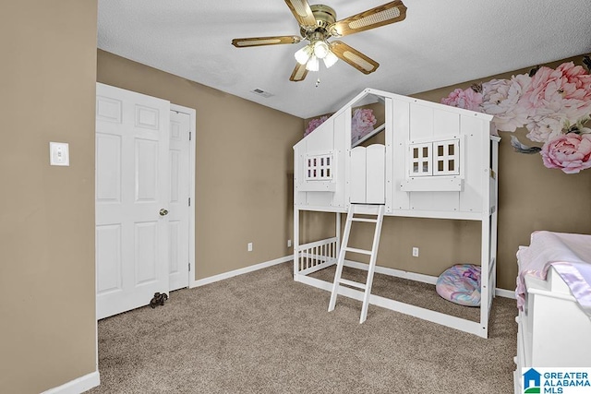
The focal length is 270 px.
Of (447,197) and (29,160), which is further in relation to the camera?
(447,197)

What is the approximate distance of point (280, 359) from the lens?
5.93ft

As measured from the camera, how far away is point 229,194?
3.54 meters

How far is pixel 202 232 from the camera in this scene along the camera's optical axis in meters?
3.26

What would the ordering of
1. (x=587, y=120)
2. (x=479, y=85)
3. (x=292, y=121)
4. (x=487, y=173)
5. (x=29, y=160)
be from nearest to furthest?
(x=29, y=160), (x=487, y=173), (x=587, y=120), (x=479, y=85), (x=292, y=121)

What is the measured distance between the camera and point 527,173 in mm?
2738

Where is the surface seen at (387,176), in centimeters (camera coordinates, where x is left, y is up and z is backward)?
(-89, 20, -262)

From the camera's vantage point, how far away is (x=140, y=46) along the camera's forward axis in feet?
7.84

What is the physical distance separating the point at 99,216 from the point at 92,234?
0.95 metres

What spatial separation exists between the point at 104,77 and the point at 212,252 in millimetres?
2119

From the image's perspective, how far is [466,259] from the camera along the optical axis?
3109 mm

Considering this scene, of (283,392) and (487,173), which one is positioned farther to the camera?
(487,173)

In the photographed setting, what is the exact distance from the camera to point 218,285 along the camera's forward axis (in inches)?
126

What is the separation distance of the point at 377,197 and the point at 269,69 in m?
1.73

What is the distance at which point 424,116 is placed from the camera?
239cm

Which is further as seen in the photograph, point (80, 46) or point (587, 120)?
point (587, 120)

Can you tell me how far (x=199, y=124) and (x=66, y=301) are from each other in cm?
227

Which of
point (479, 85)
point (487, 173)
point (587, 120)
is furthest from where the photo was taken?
point (479, 85)

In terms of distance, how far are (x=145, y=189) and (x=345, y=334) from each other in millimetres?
2253

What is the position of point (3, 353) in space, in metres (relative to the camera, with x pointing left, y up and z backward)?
(1.37, -0.74, -1.27)

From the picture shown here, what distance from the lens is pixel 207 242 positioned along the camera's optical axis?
3299mm

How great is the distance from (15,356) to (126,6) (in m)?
2.19

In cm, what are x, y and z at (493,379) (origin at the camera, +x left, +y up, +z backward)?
(-119, -109, -161)
